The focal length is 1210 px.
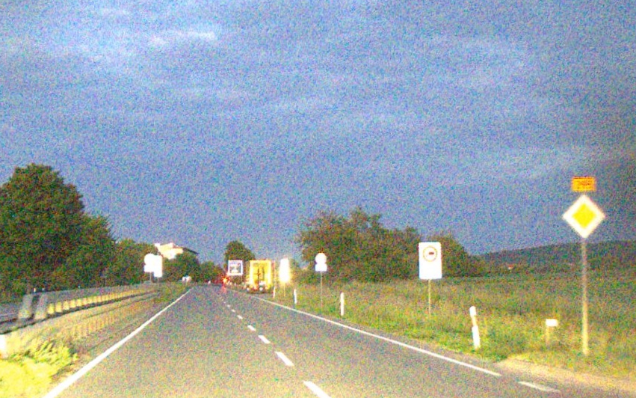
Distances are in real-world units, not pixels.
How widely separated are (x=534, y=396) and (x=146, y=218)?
53.1 metres

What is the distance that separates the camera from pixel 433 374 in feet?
65.6

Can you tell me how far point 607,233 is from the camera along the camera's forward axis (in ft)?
74.8

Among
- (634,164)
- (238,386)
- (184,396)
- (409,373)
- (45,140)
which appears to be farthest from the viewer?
(634,164)

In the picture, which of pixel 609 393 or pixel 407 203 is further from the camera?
pixel 407 203

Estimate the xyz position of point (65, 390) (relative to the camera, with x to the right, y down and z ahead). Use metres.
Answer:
(-3.31, 2.39, 15.59)

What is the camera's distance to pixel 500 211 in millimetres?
22482

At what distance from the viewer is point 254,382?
1736 cm

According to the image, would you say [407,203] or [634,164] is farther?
[407,203]

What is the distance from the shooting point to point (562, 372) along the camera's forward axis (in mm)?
20492

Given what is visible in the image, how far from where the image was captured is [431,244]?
44720 millimetres

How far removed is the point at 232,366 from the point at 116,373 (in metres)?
2.62

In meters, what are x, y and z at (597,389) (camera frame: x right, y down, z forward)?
(4.05, 2.64, 17.68)

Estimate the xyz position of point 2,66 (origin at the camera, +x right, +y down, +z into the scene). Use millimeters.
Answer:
(-2955, -1174, 11228)

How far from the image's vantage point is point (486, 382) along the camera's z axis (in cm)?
1839

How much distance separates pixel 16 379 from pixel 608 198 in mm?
12825

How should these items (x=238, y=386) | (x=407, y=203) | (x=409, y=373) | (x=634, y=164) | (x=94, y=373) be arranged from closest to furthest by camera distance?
(x=238, y=386) → (x=94, y=373) → (x=409, y=373) → (x=634, y=164) → (x=407, y=203)

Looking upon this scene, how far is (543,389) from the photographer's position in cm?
1751

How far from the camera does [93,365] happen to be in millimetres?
19930

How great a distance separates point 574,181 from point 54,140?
13394 mm

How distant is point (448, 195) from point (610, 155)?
22.3 meters

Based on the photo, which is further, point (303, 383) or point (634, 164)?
point (634, 164)

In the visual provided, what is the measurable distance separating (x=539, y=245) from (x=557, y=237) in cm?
36
